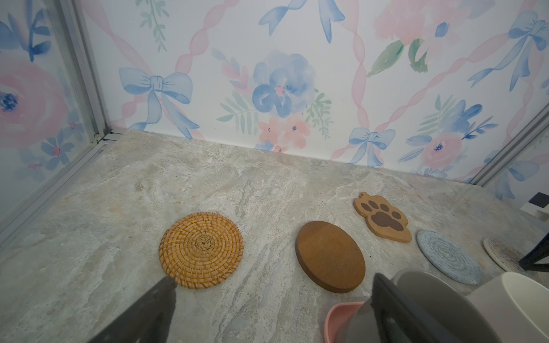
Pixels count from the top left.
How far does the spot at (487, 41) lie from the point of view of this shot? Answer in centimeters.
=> 45.8
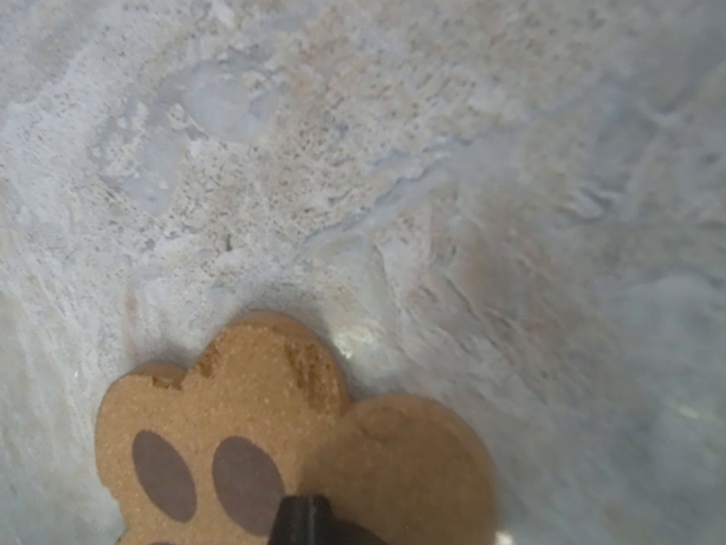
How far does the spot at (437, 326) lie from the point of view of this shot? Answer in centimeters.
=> 8.6
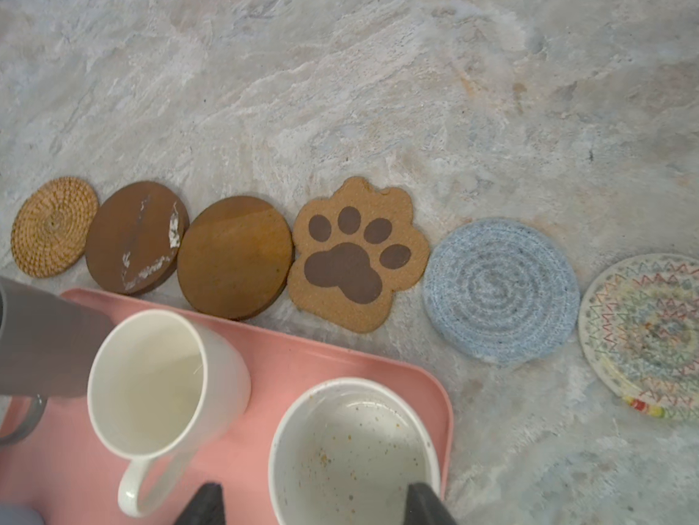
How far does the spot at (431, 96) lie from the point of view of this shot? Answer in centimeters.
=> 38.6
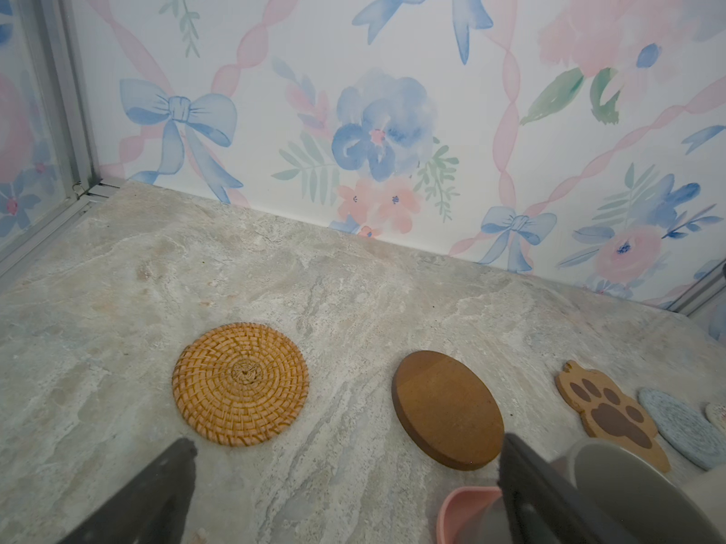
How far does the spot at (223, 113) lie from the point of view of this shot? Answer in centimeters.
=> 40.6
